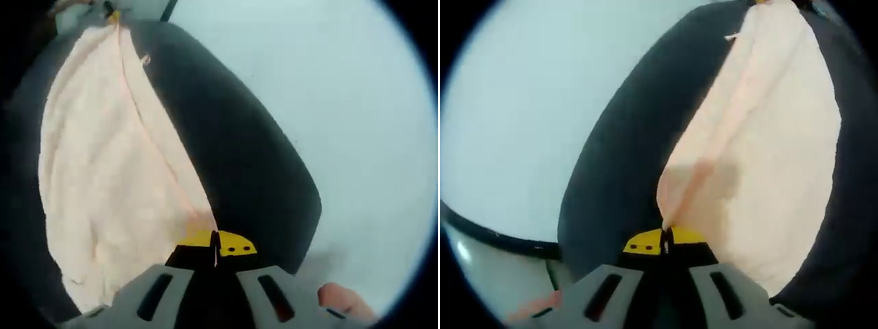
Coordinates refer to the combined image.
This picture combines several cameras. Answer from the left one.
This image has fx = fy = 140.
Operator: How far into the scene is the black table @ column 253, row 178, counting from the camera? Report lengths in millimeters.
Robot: 214 millimeters.
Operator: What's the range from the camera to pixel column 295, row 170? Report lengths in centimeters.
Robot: 30.2 centimeters.
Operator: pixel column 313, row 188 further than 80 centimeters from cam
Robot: No.
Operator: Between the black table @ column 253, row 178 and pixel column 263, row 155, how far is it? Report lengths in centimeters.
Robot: 6.3 centimeters.
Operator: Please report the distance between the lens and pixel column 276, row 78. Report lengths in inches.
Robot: 13.5 inches.
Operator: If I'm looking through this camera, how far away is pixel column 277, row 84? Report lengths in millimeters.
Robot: 346 millimeters.
